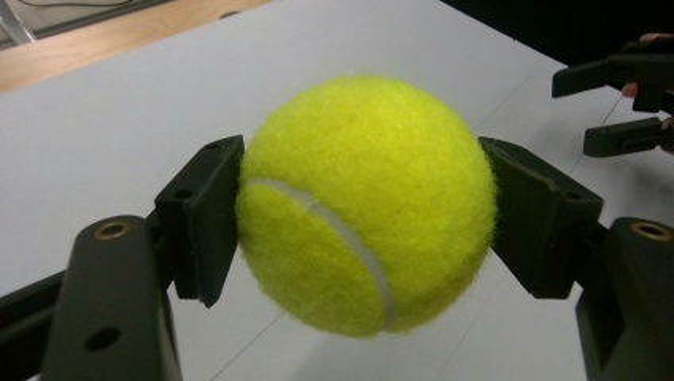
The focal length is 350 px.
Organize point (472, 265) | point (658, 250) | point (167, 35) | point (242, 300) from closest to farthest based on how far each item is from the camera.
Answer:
point (658, 250), point (472, 265), point (242, 300), point (167, 35)

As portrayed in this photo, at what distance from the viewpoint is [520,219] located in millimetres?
90

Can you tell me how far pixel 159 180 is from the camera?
25.8 centimetres

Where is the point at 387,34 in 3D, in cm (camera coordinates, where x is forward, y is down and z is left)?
(42.7, -19.5, -6.2)

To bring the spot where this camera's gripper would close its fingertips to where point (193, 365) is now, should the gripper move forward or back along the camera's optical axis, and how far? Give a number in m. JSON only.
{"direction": "forward", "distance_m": 0.082}

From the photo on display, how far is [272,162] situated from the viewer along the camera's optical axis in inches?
3.33

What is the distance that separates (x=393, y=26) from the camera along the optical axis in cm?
44.0

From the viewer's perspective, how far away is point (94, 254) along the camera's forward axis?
6.6cm

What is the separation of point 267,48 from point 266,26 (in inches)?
1.76

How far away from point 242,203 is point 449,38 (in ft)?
1.431

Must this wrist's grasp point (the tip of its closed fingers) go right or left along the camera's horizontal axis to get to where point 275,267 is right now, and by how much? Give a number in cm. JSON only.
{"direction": "left", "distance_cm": 2.0}

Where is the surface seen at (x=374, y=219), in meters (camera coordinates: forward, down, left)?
(0.075, 0.006, -0.008)

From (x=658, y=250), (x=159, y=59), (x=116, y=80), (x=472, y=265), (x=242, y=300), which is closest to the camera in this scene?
(x=658, y=250)

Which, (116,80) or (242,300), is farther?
(116,80)

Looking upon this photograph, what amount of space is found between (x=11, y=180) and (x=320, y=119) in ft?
0.908

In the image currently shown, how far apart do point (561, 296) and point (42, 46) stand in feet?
1.623

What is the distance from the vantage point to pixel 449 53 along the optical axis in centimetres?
42.1

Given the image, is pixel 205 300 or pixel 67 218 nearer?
pixel 205 300

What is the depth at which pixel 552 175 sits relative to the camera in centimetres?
8.4

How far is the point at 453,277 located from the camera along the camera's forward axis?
8.2 centimetres

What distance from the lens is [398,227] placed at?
7.5 centimetres

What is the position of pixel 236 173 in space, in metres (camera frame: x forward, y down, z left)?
(0.099, -0.005, 0.029)

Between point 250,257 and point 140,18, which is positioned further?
point 140,18

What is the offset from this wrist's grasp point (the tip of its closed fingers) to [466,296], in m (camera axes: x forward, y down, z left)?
(0.129, 0.077, -0.085)

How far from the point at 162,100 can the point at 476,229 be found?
306mm

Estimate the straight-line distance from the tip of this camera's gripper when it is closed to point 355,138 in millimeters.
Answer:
31

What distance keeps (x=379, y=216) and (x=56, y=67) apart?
0.421 metres
